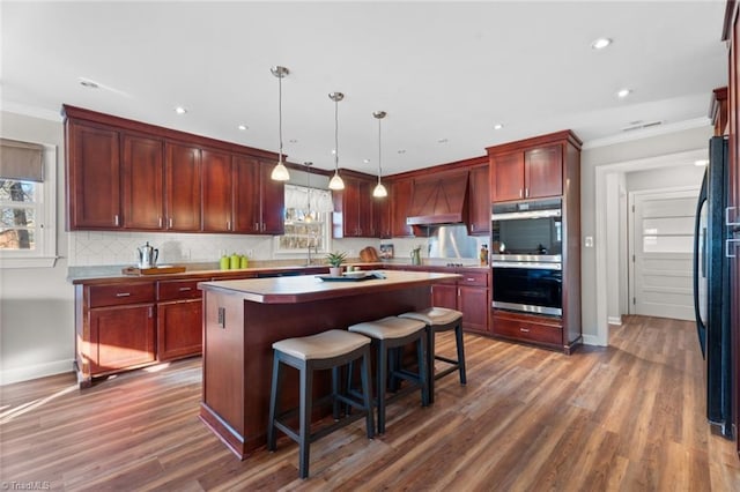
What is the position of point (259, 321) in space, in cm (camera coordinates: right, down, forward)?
(-67, 46, 209)

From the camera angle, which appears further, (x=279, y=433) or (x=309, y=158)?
(x=309, y=158)

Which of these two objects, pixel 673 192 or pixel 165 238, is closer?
pixel 165 238

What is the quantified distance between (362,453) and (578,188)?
398 centimetres

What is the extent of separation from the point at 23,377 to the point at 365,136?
13.4 ft

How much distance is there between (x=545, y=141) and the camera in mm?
3996

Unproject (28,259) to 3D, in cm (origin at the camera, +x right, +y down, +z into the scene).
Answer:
(-320, 12, 321)

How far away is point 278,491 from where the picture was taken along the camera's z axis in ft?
5.62

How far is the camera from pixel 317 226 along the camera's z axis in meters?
5.82

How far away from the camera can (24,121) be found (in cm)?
321

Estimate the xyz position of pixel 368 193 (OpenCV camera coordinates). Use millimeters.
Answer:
(-31, -947, 6156)

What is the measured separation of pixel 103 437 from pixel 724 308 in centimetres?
406

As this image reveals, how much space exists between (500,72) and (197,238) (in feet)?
12.6

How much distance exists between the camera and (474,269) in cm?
468

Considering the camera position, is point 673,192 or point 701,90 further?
point 673,192

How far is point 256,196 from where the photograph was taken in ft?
15.0

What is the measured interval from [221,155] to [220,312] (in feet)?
8.82

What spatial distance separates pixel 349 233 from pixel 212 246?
2.22 m

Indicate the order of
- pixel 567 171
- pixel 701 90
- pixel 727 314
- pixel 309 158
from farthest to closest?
pixel 309 158 → pixel 567 171 → pixel 701 90 → pixel 727 314

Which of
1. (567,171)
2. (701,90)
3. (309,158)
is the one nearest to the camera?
(701,90)

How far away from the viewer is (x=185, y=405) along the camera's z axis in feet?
8.66

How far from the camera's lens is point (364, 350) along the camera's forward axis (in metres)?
2.11

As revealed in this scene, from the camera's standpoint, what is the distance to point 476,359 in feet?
12.1
